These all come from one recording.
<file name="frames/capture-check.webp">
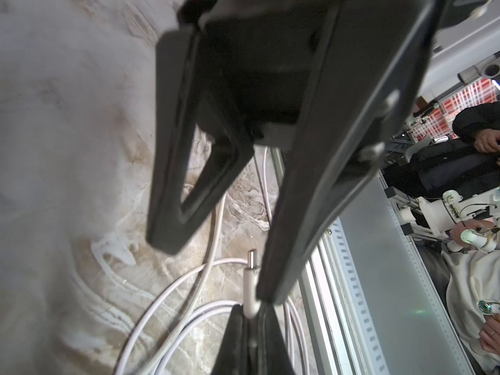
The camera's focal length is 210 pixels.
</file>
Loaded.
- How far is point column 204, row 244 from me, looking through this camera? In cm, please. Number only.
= 19.9
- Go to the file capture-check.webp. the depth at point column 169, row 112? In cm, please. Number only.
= 7.9
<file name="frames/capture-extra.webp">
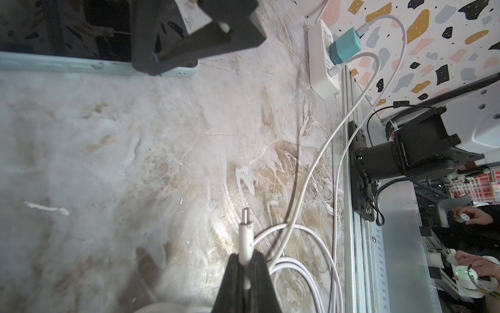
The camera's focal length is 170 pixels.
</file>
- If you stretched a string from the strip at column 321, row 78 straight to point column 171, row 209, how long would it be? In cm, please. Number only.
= 31.3
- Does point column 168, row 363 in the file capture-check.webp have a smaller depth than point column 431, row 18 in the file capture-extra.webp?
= Yes
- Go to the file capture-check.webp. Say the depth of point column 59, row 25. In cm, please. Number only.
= 20.8
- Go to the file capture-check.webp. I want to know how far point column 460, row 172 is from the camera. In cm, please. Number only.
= 98.7
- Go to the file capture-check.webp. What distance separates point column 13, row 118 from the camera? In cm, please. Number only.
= 15.2
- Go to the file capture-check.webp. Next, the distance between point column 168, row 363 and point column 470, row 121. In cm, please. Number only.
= 143.8
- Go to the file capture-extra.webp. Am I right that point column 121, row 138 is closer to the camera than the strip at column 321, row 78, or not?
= Yes
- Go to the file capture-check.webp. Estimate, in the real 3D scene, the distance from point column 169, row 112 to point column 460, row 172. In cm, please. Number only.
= 137.3
